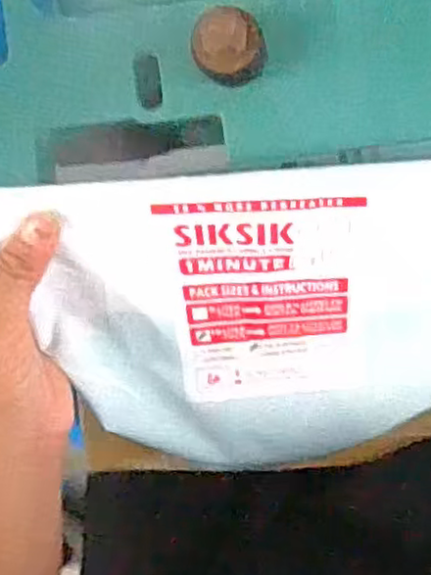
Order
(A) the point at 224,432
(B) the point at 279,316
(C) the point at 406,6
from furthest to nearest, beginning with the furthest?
1. (A) the point at 224,432
2. (B) the point at 279,316
3. (C) the point at 406,6

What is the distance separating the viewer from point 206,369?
0.362 meters

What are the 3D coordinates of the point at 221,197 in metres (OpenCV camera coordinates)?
(0.003, -0.040, 0.289)

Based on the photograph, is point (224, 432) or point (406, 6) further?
point (224, 432)

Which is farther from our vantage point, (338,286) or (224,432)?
(224,432)

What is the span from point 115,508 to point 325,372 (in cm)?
20.2

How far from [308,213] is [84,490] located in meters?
0.284

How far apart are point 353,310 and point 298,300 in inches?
1.16

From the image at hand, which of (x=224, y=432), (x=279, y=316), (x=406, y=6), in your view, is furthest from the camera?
(x=224, y=432)

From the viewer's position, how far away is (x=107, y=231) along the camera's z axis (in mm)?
309

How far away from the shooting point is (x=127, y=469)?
493 mm

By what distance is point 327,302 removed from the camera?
33.2cm

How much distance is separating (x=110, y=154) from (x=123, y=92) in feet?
0.183

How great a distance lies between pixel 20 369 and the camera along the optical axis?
0.996 feet

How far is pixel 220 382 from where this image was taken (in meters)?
0.365

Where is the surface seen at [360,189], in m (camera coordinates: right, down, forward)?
(0.064, -0.043, 0.283)

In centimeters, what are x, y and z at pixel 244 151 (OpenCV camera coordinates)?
(1.4, -6.6, 31.7)

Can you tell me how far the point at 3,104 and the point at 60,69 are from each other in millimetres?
32

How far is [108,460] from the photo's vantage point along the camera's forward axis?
0.488 meters

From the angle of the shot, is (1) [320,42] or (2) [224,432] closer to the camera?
(1) [320,42]

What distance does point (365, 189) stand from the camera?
0.930ft

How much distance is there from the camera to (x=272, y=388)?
368mm

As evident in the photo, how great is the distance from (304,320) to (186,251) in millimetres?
74
